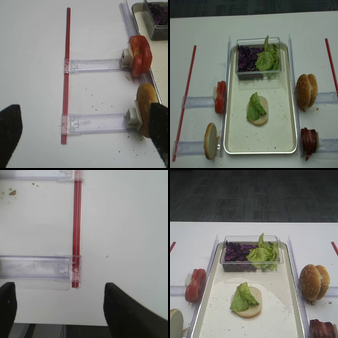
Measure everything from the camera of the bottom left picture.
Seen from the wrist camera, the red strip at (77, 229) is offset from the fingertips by 2.5 centimetres to the right.
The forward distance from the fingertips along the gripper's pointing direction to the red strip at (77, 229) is 13.6 centimetres.
